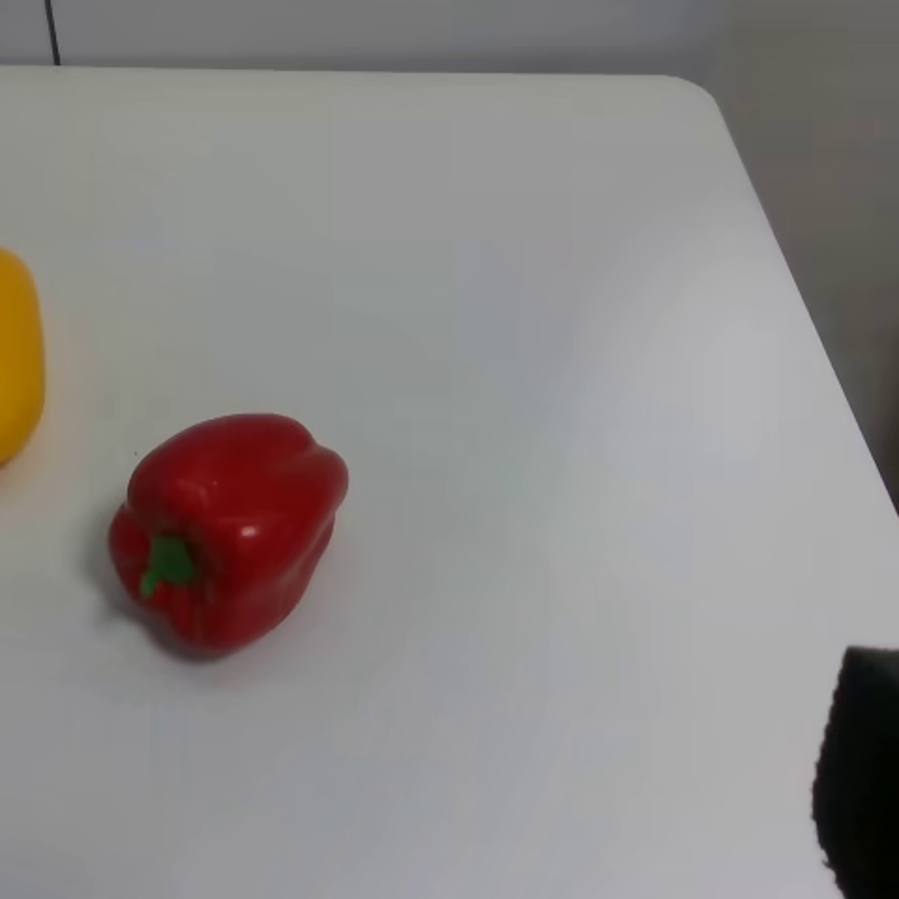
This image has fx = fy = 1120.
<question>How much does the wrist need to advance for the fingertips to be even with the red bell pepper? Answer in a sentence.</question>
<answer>The approach-axis offset between the TCP and the red bell pepper is 237mm.</answer>
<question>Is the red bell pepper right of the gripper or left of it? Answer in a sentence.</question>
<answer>Compared with the jaws, the red bell pepper is off to the left.</answer>
